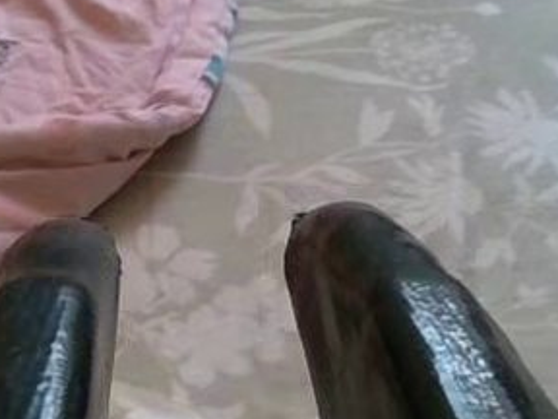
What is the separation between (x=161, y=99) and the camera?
20.87 inches

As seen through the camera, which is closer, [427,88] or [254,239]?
[254,239]

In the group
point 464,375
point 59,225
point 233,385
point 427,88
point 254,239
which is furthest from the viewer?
point 427,88

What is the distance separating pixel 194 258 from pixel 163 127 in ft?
0.30

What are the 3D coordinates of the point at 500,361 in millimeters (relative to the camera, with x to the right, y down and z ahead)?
(18, 13, 68)

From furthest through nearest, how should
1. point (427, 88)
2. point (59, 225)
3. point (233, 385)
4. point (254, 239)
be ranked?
point (427, 88)
point (254, 239)
point (233, 385)
point (59, 225)

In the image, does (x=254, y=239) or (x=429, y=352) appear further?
(x=254, y=239)

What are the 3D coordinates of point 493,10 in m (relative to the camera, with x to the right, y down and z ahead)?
(0.183, -0.172, 0.707)

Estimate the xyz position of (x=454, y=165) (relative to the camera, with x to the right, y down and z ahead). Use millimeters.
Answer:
(120, -30, 559)

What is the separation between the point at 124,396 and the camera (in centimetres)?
39.9

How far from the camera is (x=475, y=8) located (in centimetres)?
70.7

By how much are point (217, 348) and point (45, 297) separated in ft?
1.20

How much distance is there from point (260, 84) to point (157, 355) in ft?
0.84

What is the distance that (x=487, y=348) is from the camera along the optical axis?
0.224ft

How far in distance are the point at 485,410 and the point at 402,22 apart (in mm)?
649

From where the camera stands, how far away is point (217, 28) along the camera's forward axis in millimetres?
621

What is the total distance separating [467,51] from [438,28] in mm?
37

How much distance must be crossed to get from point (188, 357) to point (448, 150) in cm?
25.6

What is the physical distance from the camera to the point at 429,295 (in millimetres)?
73

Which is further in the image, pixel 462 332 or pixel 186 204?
pixel 186 204

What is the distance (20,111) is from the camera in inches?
19.90

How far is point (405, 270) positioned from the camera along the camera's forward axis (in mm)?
77

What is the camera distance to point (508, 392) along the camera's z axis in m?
0.07
